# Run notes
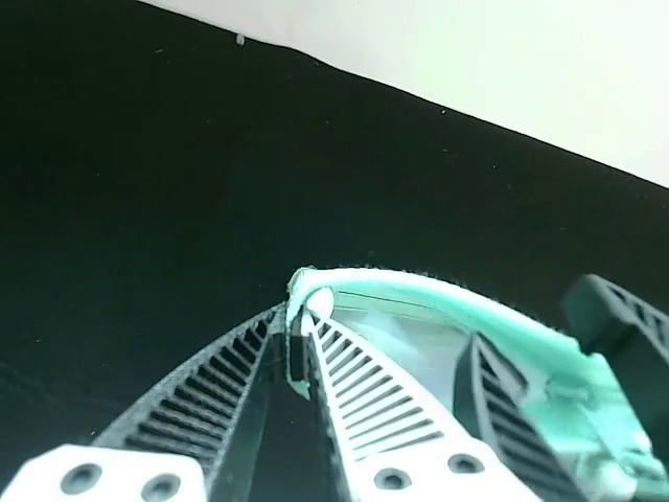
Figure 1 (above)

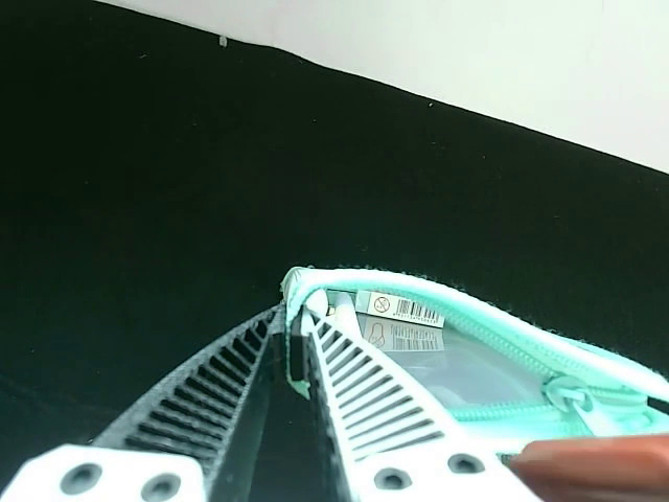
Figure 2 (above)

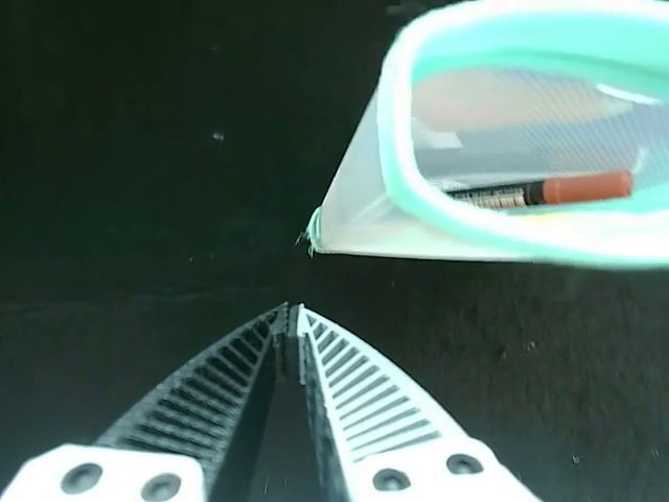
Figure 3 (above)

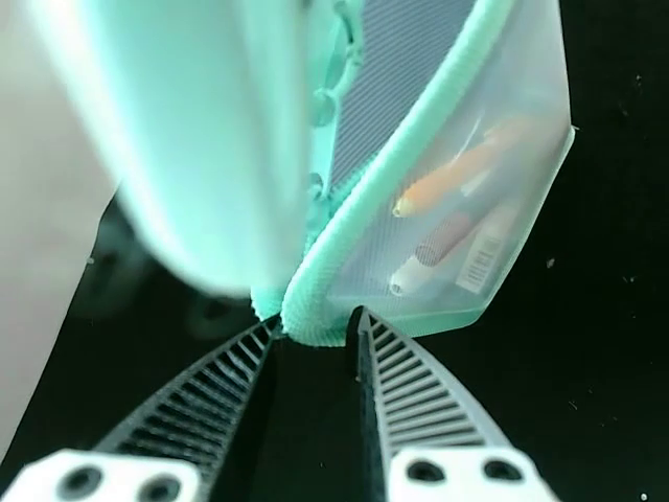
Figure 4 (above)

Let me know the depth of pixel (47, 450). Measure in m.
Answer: roughly 0.498 m
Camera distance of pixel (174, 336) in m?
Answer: roughly 0.418 m
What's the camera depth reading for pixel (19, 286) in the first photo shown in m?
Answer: roughly 0.263 m
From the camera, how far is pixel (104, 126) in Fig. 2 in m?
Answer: roughly 0.284 m
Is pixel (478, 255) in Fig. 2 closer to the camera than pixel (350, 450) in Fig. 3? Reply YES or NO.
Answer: NO
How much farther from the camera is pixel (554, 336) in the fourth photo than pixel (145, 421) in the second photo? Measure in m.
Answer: 0.186 m
